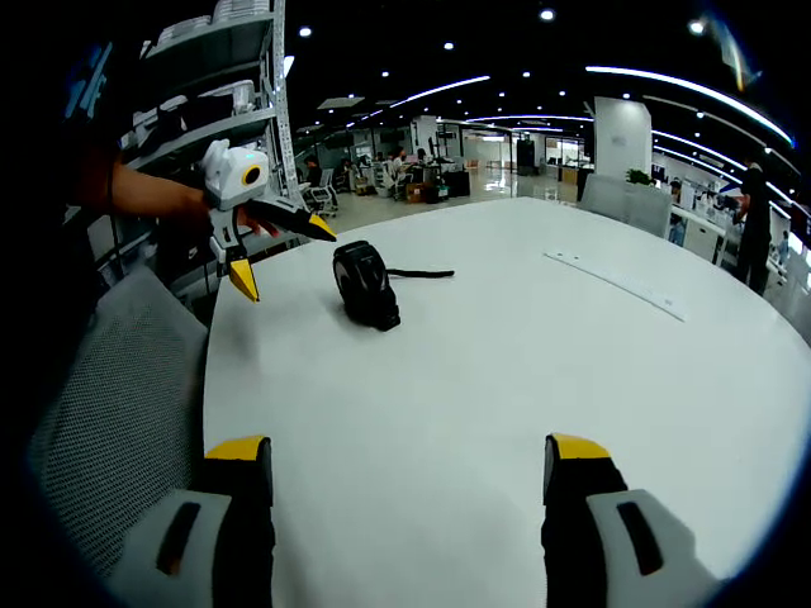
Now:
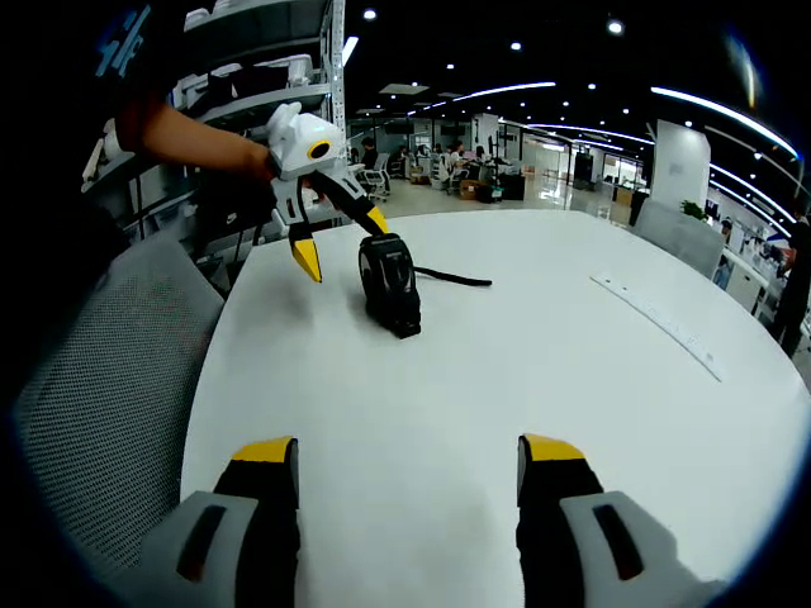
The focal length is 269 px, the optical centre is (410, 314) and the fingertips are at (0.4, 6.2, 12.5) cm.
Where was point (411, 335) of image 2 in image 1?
[393, 327]
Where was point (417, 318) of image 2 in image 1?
[396, 311]
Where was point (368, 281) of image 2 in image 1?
[345, 286]
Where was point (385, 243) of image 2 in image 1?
[357, 250]
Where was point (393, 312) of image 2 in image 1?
[373, 308]
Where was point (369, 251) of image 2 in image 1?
[344, 259]
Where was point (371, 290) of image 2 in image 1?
[349, 293]
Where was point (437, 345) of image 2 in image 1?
[416, 333]
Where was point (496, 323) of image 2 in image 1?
[465, 306]
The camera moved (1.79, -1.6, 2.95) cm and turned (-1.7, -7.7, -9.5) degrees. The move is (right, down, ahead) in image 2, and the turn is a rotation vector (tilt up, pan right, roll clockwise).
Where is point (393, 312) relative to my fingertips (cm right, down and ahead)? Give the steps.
In image 1: (373, 308)
Lens distortion: small
Corrected for the turn = (373, 308) rotated by (1.7, 7.7, 9.5) degrees = (411, 297)
Shift in x = 411 - 393 = 18 px
Pixels from centre = 411 - 410 = 1 px
Depth = (focal length * move right - pixels from centre * move ahead) / shift = (269 * 1.79 - 1 * 2.95) / 18 = (481.51 - 2.95) / 18 = 478.56 / 18 = 26.6 cm
Right of the camera = (x - centre x) * depth / focal length = (393 - 410) * 26.6 / 269 = -1.7 cm
Down from the camera = (y - centre y) * depth / focal length = (312 - 314) * 26.6 / 269 = -0.2 cm
From the fingertips = (right, down, depth) - fingertips = (-1.7, -0.2, 26.6) - (0.4, 6.2, 12.5) = (-2.1, -6.4, 14.1) cm
If I closed now, would that point be between the fingertips? no
